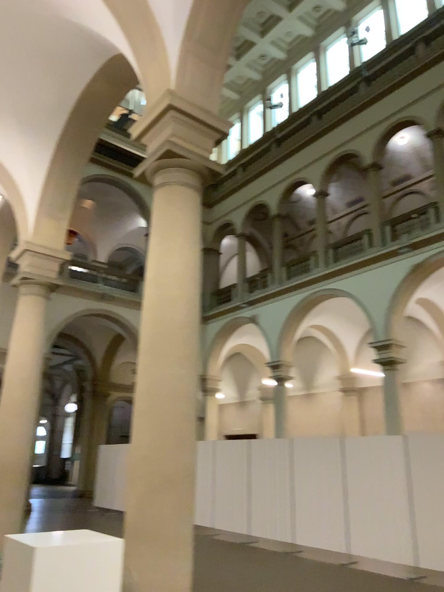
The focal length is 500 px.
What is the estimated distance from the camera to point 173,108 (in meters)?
4.78

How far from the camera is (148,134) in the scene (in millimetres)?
4852

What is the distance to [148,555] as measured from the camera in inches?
139

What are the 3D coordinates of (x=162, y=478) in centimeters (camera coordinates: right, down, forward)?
(-46, 138, 370)

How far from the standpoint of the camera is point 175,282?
167 inches

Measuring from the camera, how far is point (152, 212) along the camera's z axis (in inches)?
177

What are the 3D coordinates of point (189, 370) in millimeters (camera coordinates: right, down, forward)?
(-274, 622, 4078)

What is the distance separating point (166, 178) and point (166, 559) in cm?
314

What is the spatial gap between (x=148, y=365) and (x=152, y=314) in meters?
0.43

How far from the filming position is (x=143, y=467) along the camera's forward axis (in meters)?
3.70

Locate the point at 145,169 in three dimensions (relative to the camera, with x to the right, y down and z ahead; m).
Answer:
(-0.73, -1.19, 4.70)

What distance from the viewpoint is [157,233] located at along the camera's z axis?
439cm

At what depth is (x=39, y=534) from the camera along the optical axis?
3.24 meters

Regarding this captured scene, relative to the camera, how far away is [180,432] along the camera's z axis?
151 inches
